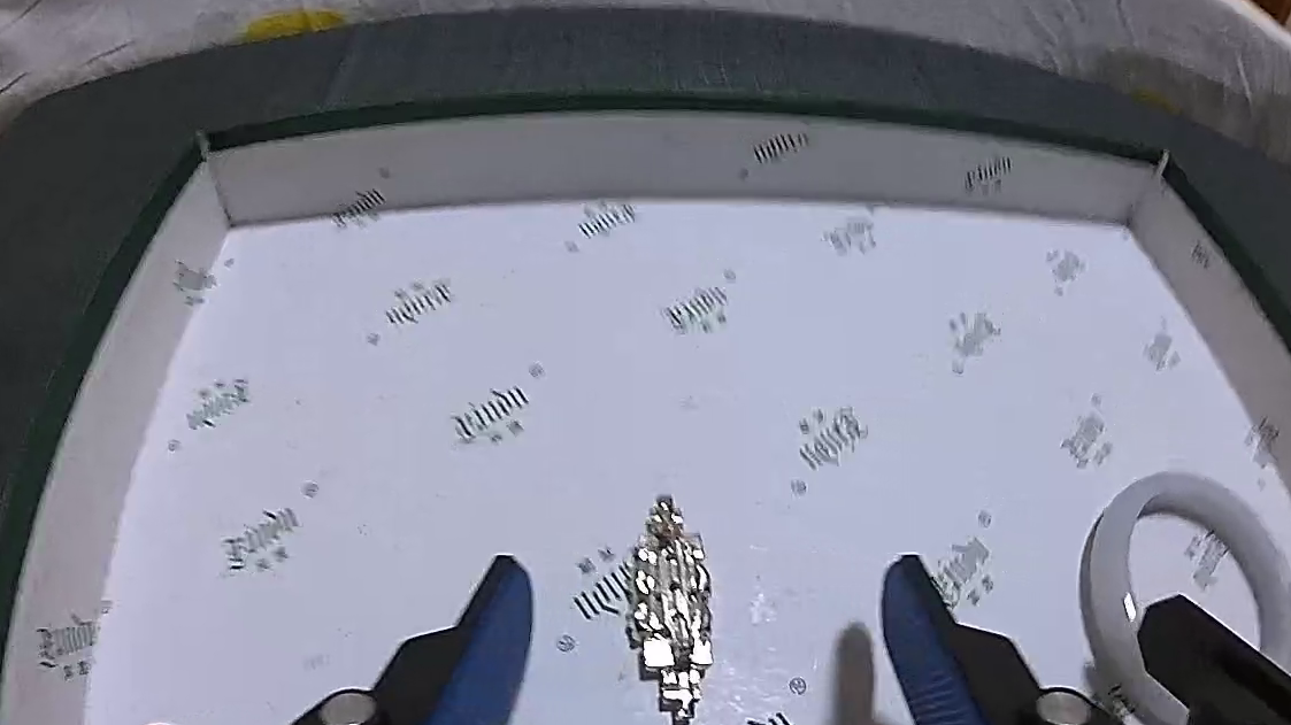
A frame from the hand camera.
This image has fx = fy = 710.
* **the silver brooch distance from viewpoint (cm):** 13
